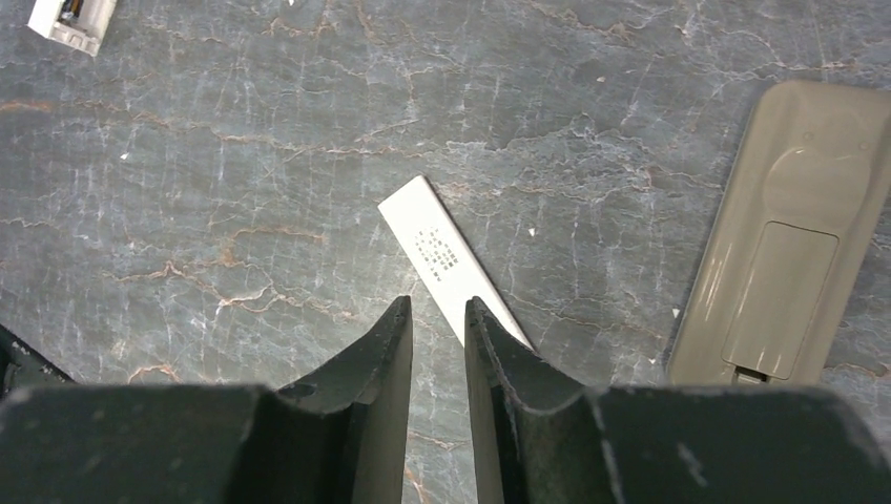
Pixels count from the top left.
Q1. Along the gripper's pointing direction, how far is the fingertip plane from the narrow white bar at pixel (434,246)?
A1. 0.064 meters

